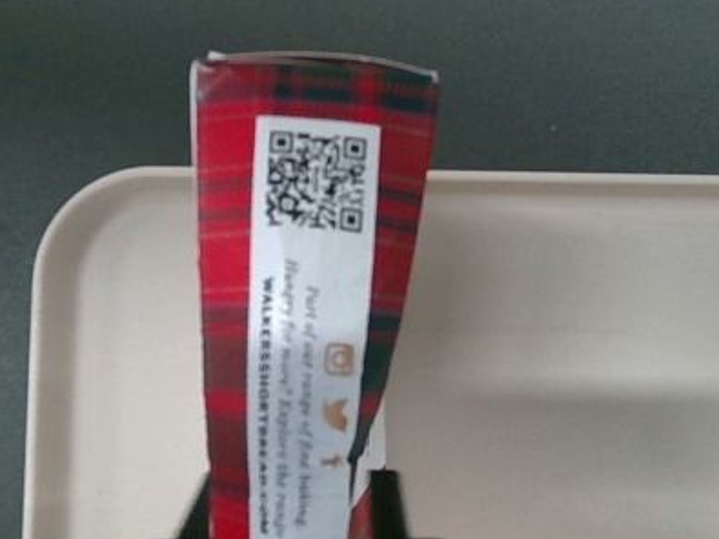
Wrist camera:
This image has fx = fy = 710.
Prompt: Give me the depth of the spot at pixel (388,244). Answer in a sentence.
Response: The z-distance from the camera to the spot at pixel (388,244) is 12.0 centimetres.

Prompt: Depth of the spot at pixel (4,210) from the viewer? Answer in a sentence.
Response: From the viewpoint of this photo, the spot at pixel (4,210) is 22.0 centimetres away.

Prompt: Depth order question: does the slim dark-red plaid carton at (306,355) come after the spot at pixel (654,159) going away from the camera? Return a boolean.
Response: False

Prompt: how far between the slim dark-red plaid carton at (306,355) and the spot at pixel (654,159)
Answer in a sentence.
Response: The distance of the slim dark-red plaid carton at (306,355) from the spot at pixel (654,159) is about 16.9 centimetres.

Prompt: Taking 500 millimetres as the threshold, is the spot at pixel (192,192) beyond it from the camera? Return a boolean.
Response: False

